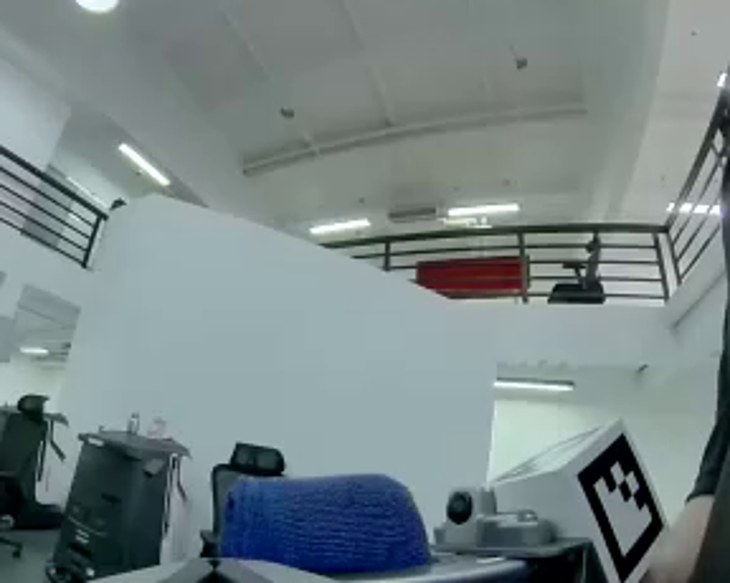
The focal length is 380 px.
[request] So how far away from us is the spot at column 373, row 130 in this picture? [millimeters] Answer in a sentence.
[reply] The spot at column 373, row 130 sits 5996 millimeters from the camera.
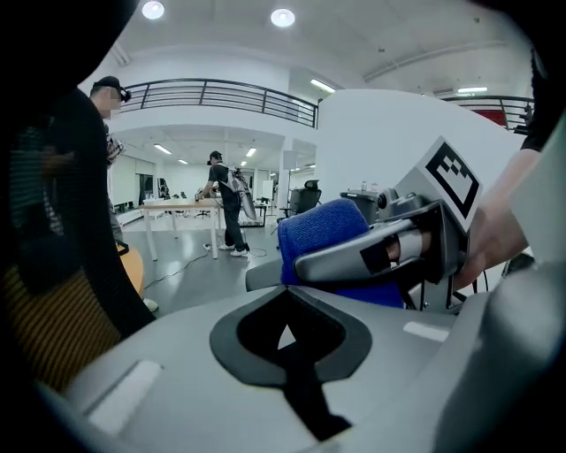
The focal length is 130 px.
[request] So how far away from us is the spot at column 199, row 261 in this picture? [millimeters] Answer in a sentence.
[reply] The spot at column 199, row 261 sits 1584 millimeters from the camera.
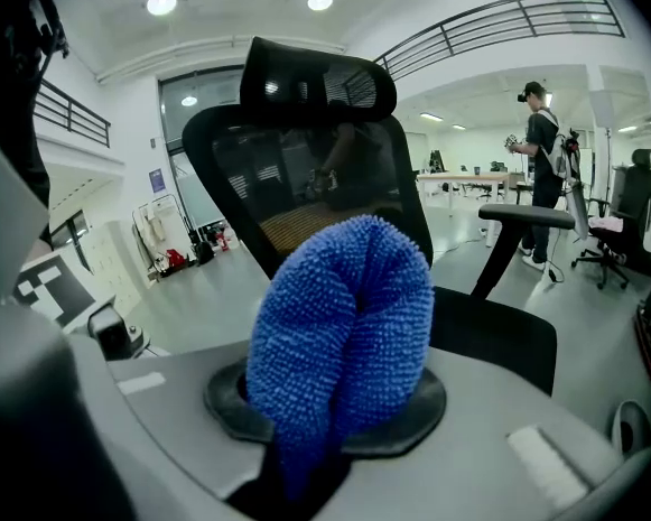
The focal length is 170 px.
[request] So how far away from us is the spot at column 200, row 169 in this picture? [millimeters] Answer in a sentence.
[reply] The spot at column 200, row 169 sits 192 millimeters from the camera.
